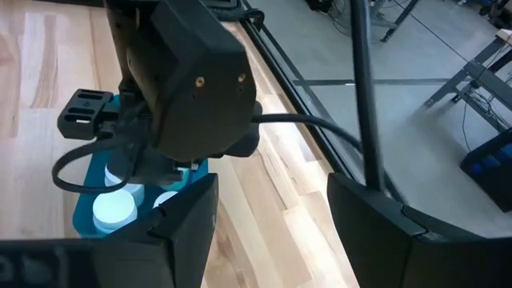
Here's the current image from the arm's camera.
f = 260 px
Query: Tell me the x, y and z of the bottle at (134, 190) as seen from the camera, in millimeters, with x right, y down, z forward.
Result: -129, 51, 279
